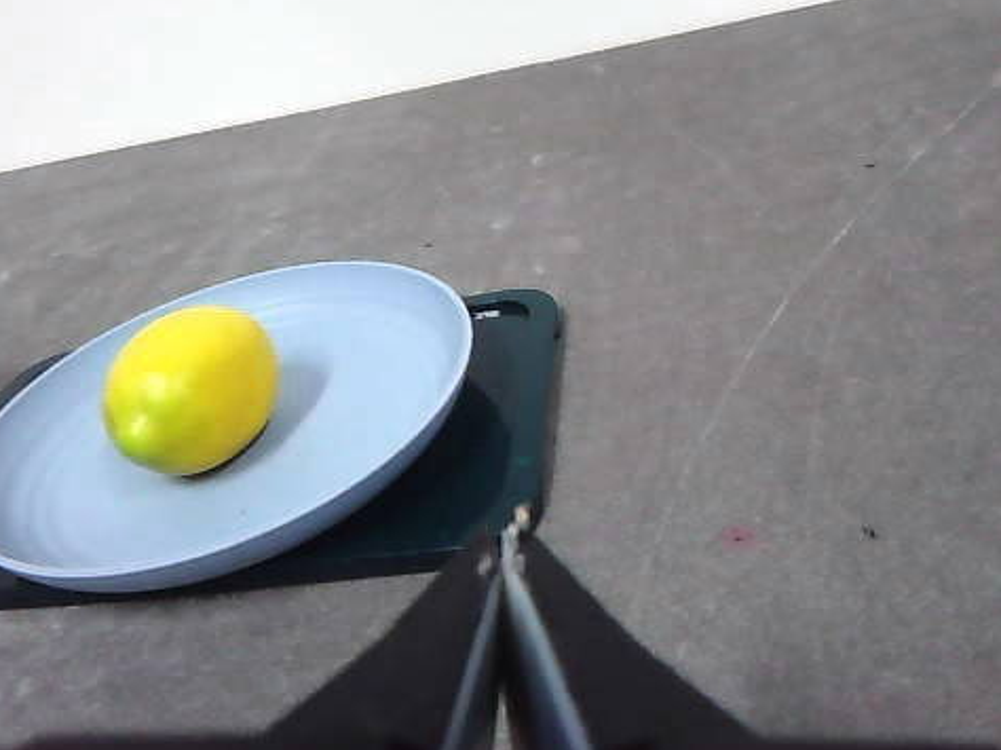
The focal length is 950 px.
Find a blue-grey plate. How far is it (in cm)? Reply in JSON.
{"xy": [383, 351], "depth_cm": 39.6}
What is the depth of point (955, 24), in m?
0.594
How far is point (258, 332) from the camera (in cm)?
36.5
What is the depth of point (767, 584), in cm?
26.8
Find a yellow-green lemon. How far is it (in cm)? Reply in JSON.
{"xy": [193, 391], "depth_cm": 33.0}
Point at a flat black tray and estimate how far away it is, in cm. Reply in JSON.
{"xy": [486, 478], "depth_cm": 32.5}
